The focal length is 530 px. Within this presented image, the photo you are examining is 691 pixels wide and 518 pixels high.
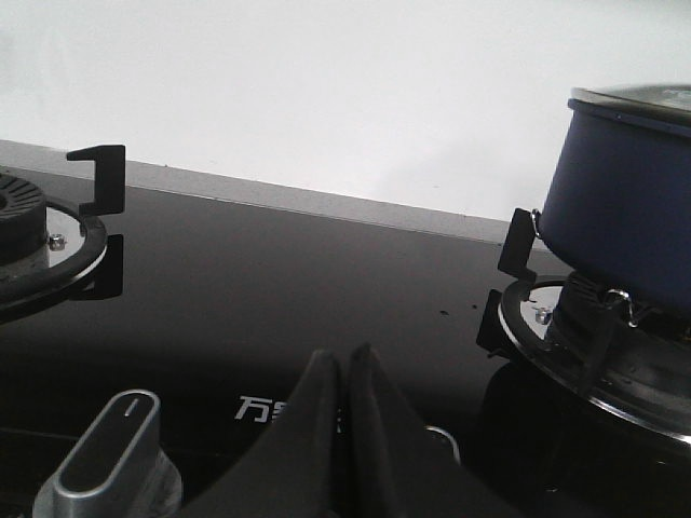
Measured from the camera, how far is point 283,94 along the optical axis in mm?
534

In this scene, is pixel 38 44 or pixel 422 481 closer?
pixel 422 481

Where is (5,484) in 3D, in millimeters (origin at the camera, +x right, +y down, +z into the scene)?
(-119, 87, 188)

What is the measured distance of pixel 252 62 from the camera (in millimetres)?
522

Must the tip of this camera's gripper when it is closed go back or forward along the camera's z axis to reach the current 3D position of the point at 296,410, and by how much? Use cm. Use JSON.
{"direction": "back", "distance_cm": 3.1}

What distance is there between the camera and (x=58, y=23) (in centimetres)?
50.7

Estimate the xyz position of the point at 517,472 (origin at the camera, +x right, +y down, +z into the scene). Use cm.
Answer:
(7.4, 10.1, 23.1)

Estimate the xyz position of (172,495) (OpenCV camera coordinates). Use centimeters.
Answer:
(-5.5, 8.2, 17.1)

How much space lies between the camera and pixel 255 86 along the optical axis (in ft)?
1.740

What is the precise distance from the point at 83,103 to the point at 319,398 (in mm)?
540

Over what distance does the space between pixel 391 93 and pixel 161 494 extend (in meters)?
0.443

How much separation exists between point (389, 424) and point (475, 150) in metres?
0.507

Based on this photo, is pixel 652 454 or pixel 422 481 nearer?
pixel 422 481

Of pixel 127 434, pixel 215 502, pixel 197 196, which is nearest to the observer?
pixel 215 502

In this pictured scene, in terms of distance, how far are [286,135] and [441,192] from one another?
17.5 cm

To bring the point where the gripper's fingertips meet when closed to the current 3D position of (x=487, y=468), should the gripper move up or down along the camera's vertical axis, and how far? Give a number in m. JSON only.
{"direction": "down", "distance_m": 0.066}

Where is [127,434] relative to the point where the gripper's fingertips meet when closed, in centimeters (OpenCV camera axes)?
(-6.5, 2.6, 4.5)

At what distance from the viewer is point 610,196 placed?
0.263 m

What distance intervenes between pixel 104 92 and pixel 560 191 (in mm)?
444

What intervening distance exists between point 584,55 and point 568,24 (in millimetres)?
35

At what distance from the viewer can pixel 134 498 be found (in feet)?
0.519

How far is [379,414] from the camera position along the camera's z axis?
8.5 centimetres

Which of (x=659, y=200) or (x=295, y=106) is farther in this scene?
(x=295, y=106)

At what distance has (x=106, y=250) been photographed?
14.53 inches

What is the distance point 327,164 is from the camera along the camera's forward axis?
56.2cm

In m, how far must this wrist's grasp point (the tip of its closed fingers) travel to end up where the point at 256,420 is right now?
0.134

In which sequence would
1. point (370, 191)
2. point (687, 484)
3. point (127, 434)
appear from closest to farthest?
1. point (127, 434)
2. point (687, 484)
3. point (370, 191)
